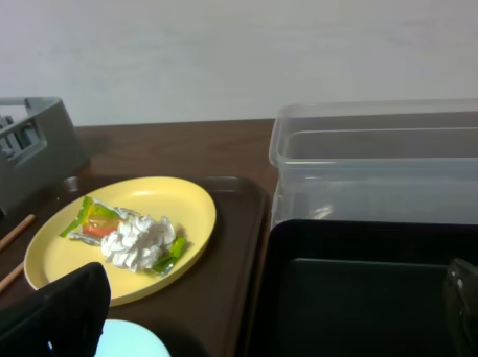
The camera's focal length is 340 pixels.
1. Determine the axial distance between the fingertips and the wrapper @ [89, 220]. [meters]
That'd be 0.230 meters.
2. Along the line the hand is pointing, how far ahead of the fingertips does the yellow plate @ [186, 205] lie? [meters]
About 0.269 meters along the axis.
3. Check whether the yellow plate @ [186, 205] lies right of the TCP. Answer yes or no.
No
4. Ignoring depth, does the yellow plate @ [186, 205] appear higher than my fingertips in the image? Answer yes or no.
Yes.
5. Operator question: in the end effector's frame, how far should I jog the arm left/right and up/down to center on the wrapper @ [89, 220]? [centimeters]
The gripper should go 19.2 centimeters left and 13.0 centimeters down.
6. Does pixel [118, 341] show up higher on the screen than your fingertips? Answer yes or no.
No.
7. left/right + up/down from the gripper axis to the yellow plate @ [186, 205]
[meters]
Go 0.097 meters left and 0.133 meters down.
